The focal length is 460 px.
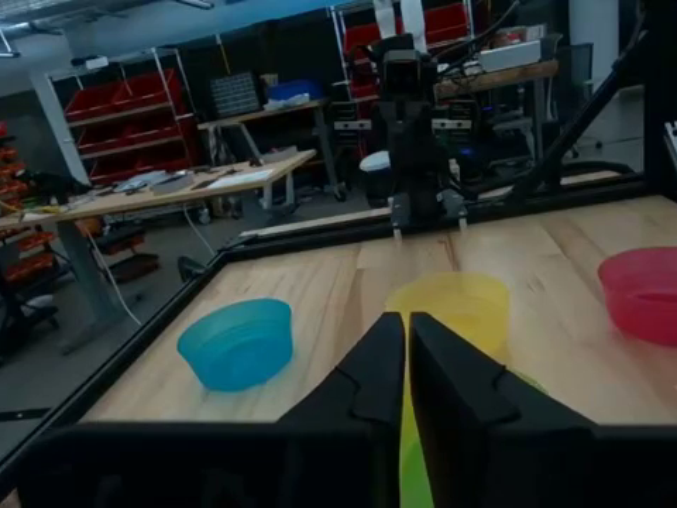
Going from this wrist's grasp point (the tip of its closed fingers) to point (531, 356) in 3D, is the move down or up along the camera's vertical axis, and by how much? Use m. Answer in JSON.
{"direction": "down", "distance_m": 0.070}

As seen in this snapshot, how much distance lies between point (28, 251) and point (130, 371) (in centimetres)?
341.1

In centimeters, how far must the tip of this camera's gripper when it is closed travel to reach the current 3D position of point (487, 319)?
35.2

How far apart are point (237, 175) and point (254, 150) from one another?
98.9 centimetres

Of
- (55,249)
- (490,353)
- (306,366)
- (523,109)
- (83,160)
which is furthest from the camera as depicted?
(83,160)

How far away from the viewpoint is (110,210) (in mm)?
2109

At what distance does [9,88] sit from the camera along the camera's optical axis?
4.55 m

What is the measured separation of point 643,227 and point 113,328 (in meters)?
2.86

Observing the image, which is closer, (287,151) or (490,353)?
(490,353)

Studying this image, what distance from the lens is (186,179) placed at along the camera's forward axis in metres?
2.31

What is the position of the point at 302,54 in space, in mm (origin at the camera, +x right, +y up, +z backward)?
(-308, 1749, -4042)

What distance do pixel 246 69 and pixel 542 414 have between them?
4.50 meters

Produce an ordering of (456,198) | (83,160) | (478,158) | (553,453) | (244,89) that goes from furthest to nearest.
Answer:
(83,160)
(244,89)
(478,158)
(456,198)
(553,453)

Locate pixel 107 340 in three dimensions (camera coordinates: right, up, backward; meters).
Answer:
(-1.295, -0.491, -2.657)

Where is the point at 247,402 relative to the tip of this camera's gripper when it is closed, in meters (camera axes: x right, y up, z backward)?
(-0.101, -0.117, -0.317)

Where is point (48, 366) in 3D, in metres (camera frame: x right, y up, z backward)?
(-1.536, -0.598, -2.520)

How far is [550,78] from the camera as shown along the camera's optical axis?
2.23 metres

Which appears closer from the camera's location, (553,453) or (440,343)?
(553,453)

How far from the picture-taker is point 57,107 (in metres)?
4.44

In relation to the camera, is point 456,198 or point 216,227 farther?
point 216,227

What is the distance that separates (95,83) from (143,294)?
2521mm

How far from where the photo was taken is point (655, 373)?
1.099ft

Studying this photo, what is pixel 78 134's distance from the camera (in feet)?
14.32

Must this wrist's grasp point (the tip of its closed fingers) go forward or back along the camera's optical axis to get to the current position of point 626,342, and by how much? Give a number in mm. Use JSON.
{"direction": "forward", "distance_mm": 267}

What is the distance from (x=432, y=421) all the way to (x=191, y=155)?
444.6 centimetres

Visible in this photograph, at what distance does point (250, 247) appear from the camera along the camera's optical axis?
819 millimetres

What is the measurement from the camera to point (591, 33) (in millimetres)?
4068
